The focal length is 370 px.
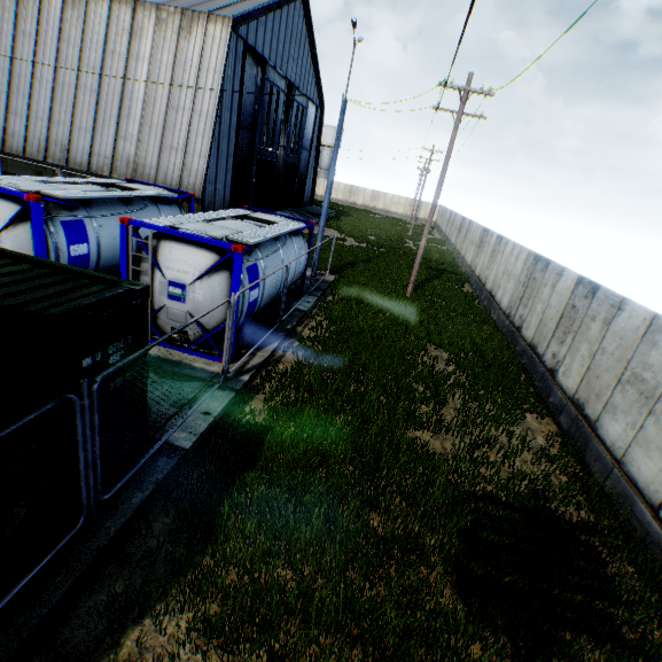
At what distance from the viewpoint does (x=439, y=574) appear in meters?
5.17

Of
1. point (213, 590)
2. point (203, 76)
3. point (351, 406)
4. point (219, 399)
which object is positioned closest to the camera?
point (213, 590)

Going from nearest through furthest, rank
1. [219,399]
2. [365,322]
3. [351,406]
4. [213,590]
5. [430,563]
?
[213,590]
[430,563]
[219,399]
[351,406]
[365,322]

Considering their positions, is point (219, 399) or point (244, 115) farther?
point (244, 115)

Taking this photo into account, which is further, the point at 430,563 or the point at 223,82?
the point at 223,82

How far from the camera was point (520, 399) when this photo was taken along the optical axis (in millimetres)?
10831

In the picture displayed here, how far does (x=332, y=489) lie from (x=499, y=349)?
34.1ft

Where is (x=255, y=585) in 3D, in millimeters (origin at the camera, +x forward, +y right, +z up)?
(4602, -914, -3106)

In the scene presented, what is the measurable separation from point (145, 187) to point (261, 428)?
37.6 ft

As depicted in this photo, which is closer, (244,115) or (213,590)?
(213,590)

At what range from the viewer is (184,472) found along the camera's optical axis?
20.4ft

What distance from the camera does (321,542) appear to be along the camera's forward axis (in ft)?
17.8

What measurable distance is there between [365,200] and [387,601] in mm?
65238

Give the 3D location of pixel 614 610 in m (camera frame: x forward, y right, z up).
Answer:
(5.48, 4.26, -4.19)

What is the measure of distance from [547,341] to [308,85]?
3443 centimetres

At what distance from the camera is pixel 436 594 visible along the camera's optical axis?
4824 millimetres

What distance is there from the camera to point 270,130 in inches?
1128

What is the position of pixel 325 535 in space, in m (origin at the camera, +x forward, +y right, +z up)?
(5.43, -0.07, -2.96)

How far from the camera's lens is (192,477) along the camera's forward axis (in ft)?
20.3

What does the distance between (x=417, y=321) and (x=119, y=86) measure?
21.7 metres

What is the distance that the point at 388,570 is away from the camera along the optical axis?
17.3ft

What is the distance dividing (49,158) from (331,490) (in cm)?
2683

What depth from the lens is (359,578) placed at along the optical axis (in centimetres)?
498
